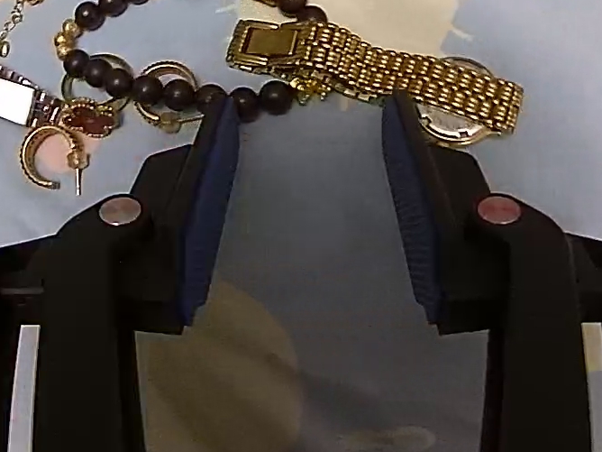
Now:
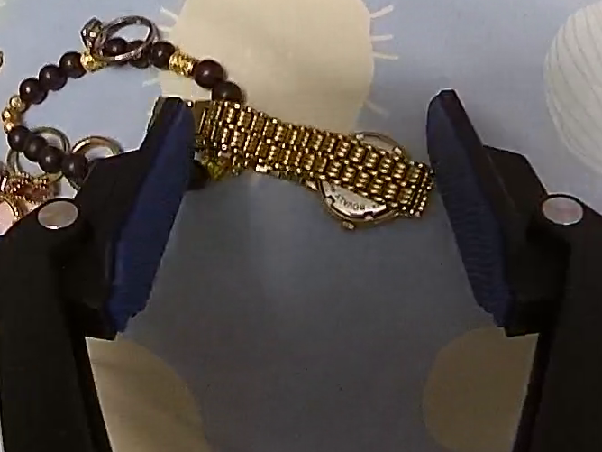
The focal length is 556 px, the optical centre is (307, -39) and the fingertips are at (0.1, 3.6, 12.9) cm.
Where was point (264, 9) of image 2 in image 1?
out of view
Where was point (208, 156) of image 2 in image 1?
[298, 77]
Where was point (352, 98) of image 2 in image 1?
[438, 25]
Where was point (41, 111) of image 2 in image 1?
[96, 38]
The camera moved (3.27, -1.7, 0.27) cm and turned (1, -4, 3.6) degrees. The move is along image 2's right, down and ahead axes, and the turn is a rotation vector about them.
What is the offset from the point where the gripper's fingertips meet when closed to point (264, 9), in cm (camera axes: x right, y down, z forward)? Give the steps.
In image 1: out of view, so can't triangulate
Estimated depth ≈ 15.2 cm
Right of the camera = (x − centre x) × depth ÷ focal length = (264 − 307) × 15.2 ÷ 556 = -1.2 cm
Down from the camera = (y − centre y) × depth ÷ focal length = (9 − (-39)) × 15.2 ÷ 556 = 1.3 cm
Offset = (right, down, depth) − fingertips = (-1.2, 1.3, 15.2) − (0.1, 3.6, 12.9) = (-1.3, -2.3, 2.3) cm
Between the fingers? no
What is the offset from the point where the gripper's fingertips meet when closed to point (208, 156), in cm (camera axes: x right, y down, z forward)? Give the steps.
In image 1: (298, 77)
Lens distortion: small
With the camera's turn undone = (298, 77) rotated by (-1, 4, -3.6) degrees = (345, 86)
Disparity in x = 345 − 208 = 137 px
Pixels from centre = 345 − 307 = 38 px
Depth = (focal length × move right − pixels from centre × move ahead) ÷ disparity = (556 × 3.27 − 38 × 0.27) ÷ 137 = (1818.12 − 10.26) ÷ 137 = 1807.86 ÷ 137 = 13.2 cm
Right of the camera ≈ -2.5 cm
Down from the camera ≈ 4.9 cm
Offset = (right, down, depth) − fingertips = (-2.5, 4.9, 13.2) − (0.1, 3.6, 12.9) = (-2.6, 1.3, 0.3) cm
Between the fingers? maybe
